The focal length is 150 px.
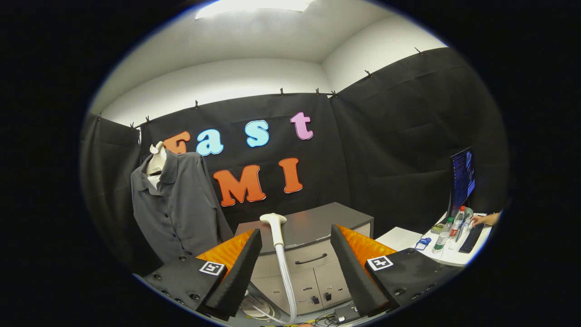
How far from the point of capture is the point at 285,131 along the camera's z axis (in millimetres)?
1319

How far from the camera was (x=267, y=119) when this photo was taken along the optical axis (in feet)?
4.189

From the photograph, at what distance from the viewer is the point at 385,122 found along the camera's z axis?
1.017m

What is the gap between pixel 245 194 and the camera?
1172 mm

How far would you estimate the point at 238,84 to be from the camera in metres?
1.618

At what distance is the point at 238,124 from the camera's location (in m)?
1.185

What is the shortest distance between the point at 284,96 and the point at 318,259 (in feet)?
5.094

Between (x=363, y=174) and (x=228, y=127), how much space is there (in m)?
1.327

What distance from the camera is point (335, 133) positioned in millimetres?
1476

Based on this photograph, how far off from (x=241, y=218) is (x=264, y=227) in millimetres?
648

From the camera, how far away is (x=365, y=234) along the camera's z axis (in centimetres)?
50.3

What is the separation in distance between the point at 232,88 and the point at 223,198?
161.6cm

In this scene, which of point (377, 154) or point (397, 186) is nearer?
point (397, 186)

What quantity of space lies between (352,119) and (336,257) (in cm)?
137.0

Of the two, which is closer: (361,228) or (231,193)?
(361,228)

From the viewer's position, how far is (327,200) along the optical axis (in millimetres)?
1391

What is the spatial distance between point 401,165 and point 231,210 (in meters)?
1.451

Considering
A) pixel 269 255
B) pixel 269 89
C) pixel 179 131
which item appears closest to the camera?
pixel 269 255

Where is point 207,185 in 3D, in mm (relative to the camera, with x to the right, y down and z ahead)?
(-322, 70, 480)

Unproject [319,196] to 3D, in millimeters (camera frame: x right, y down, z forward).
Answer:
(232, 297, 1374)

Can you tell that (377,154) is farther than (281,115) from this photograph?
No

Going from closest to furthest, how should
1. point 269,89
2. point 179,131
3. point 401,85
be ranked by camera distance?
point 401,85 → point 179,131 → point 269,89

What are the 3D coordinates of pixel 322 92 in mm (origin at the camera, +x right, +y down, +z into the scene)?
(331, -1035, 1514)
